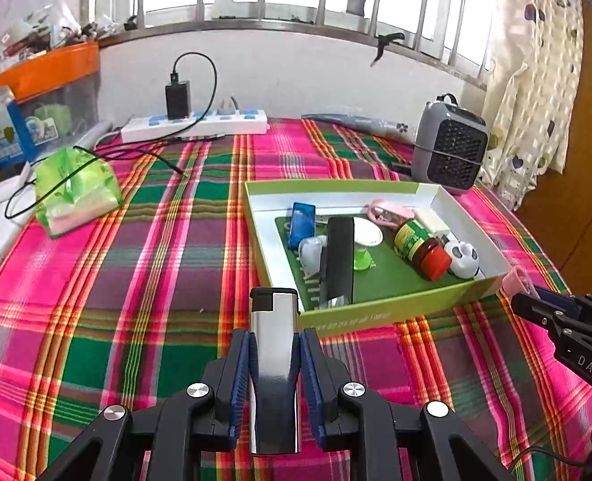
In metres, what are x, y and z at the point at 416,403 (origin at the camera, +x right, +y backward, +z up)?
(0.083, -0.147, -0.104)

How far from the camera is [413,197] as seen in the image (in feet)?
1.026

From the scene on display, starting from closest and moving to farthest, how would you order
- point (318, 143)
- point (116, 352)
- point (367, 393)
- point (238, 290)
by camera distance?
1. point (367, 393)
2. point (116, 352)
3. point (238, 290)
4. point (318, 143)

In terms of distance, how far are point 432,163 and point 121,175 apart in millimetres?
419

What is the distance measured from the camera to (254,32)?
49.8 cm

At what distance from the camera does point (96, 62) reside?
40.3 centimetres

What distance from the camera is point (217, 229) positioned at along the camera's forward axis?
246 millimetres

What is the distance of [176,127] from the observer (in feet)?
1.310

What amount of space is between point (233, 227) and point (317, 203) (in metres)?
0.090

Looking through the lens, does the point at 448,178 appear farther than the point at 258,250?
Yes

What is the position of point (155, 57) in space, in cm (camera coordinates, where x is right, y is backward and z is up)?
(-30.7, -47.7, 43.5)

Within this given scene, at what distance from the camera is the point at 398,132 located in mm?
498

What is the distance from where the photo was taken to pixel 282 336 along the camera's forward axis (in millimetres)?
115

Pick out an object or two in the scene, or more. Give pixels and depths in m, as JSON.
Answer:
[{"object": "white power strip", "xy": [199, 128], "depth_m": 0.412}, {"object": "green box", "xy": [362, 317], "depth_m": 0.169}, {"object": "green tissue pack", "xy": [75, 190], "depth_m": 0.207}, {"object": "black cap", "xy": [262, 301], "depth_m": 0.122}]

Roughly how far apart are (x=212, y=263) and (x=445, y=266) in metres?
0.197

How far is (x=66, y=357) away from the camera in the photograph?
0.130 metres

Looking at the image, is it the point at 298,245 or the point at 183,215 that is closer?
the point at 298,245

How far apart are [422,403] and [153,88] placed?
2.412 ft
